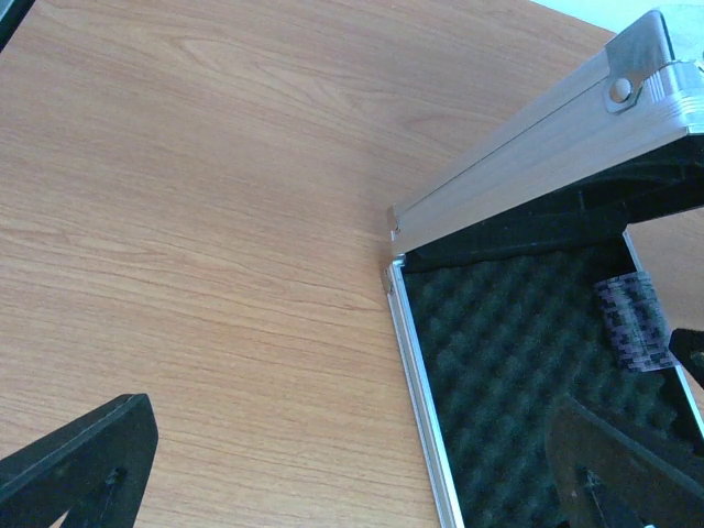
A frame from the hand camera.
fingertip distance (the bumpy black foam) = 24.8 cm.
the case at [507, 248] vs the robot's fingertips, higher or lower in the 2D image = Higher.
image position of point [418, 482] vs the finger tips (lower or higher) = Lower.
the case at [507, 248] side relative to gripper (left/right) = Right.
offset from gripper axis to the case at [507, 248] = 11.2 cm to the right, 4.6 cm down.
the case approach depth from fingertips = 21.4 cm.
